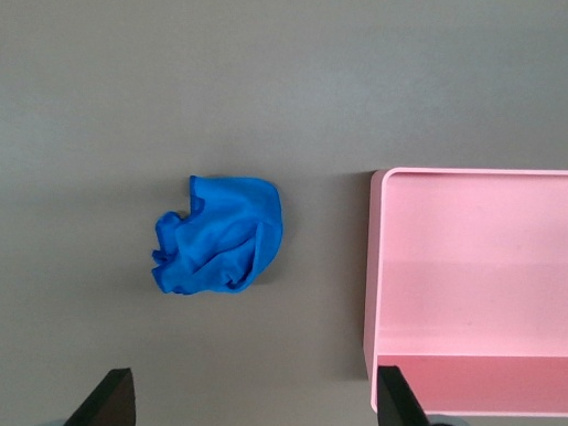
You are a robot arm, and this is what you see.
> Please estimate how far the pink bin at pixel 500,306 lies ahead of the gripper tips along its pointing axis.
That'd be 32.4 centimetres.
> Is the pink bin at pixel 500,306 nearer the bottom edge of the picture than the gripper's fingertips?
No.
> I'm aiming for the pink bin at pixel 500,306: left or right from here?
The pink bin at pixel 500,306? right.
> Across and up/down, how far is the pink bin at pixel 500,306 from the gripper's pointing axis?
Move the gripper 26.8 centimetres right and 7.9 centimetres down.
